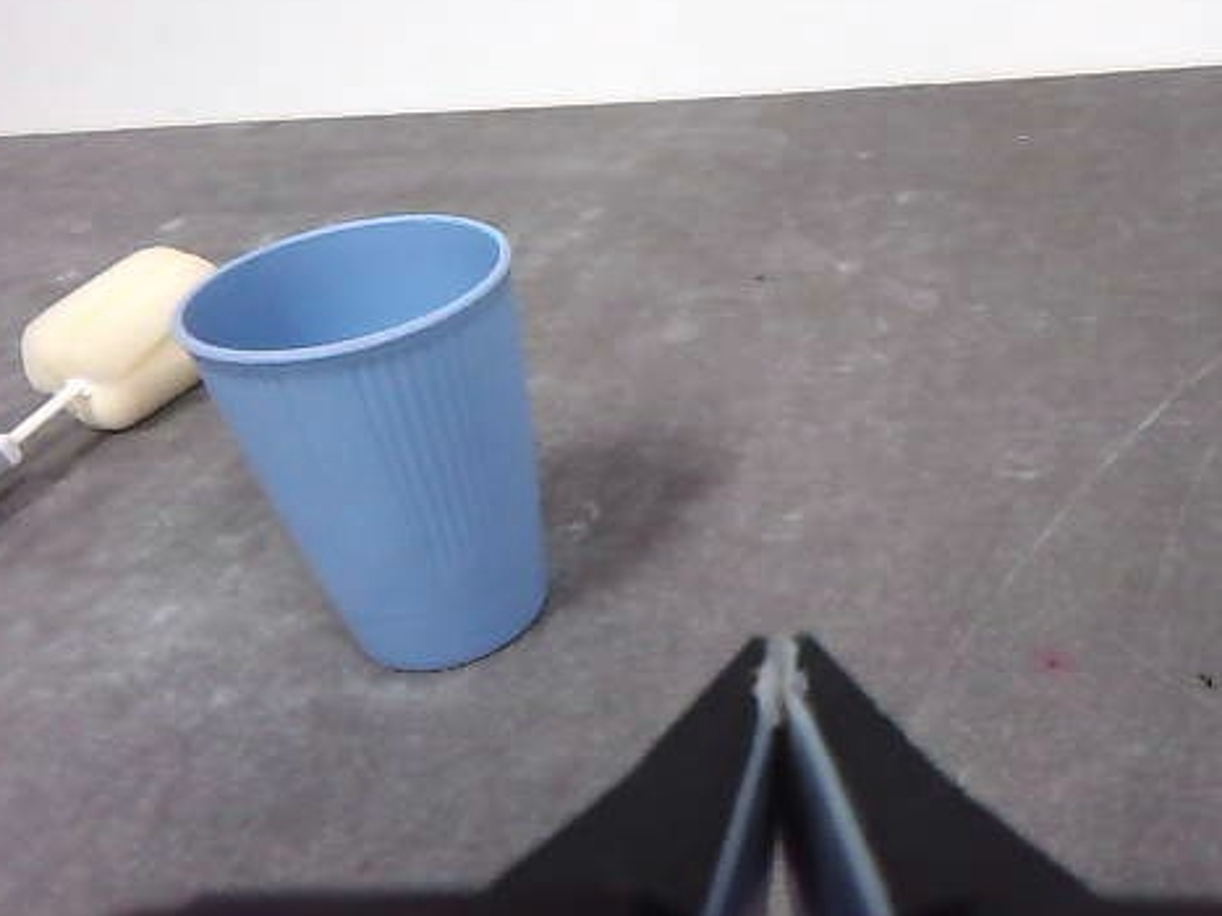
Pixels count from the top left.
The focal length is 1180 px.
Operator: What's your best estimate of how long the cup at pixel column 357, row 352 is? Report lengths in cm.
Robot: 12.1 cm
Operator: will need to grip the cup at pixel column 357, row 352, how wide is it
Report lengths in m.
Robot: 0.066 m
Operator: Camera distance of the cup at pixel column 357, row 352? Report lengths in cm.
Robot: 25.2 cm
